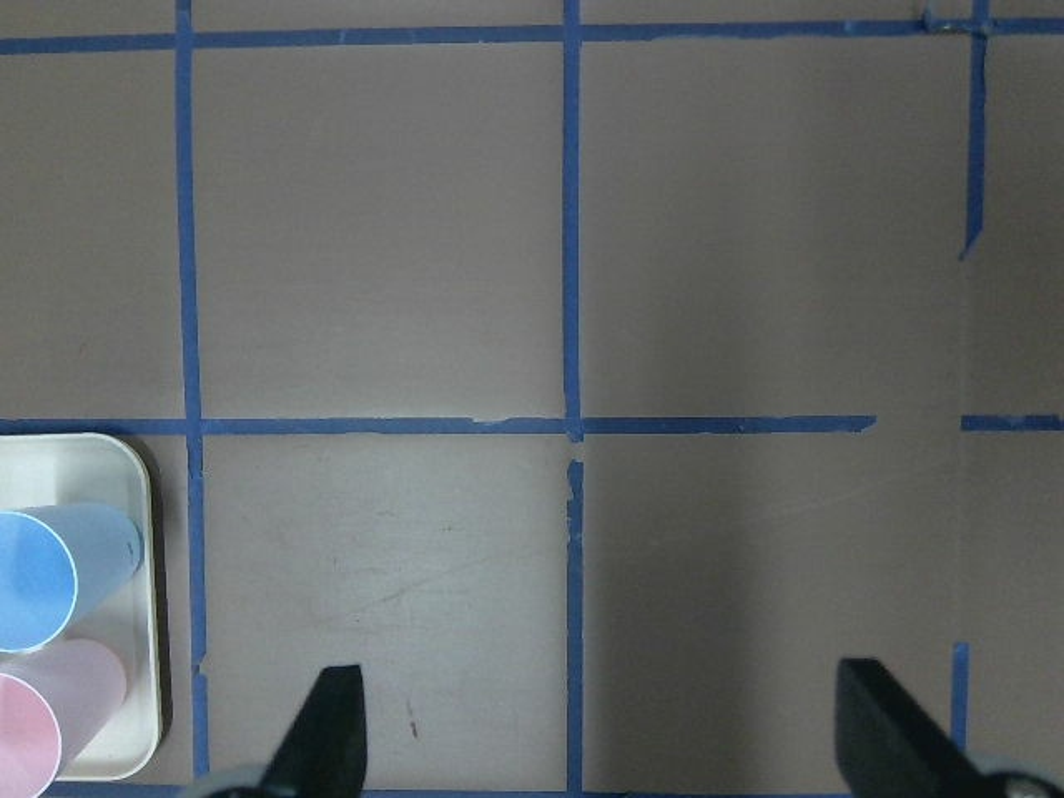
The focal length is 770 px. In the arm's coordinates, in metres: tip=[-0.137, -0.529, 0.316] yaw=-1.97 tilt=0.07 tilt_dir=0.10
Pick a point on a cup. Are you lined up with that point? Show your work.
Cup: at (60, 690)
Where the gripper would land: (574, 470)
Error right in the image ≈ -0.291 m
Error up in the image ≈ -0.115 m
Image right, in the arm's axes = (cos(yaw), sin(yaw)) = (cos(-1.97), sin(-1.97)) = (-0.389, -0.921)
Image up, in the arm's axes = (-sin(yaw), cos(yaw)) = (0.921, -0.389)
Move = error right × image right + error up × image up = -0.291 × (-0.389, -0.921) + (-0.115) × (0.921, -0.389) = (0.007, 0.313) m
Target = tip + move = (-0.137, -0.529) + (0.007, 0.313) = (-0.130, -0.216) m
Distance to move = √(0.007² + 0.313²) = 0.313 m
Lined up (within 0.02 m)? 0.313 ≥ 0.02, so no
